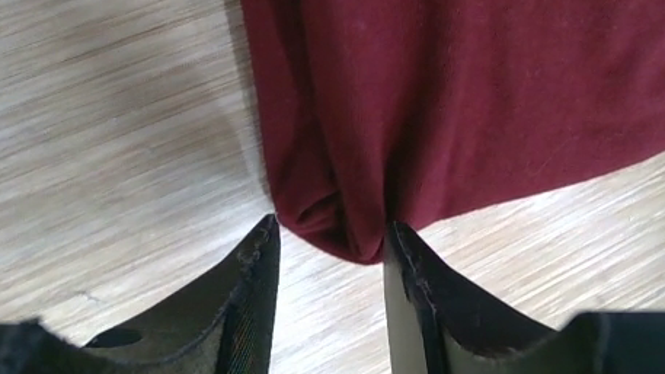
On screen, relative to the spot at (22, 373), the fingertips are higher.
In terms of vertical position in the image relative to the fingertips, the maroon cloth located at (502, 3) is further up.
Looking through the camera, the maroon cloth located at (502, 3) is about 15.2 centimetres away.
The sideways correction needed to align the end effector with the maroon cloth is 4.5 centimetres to the right.
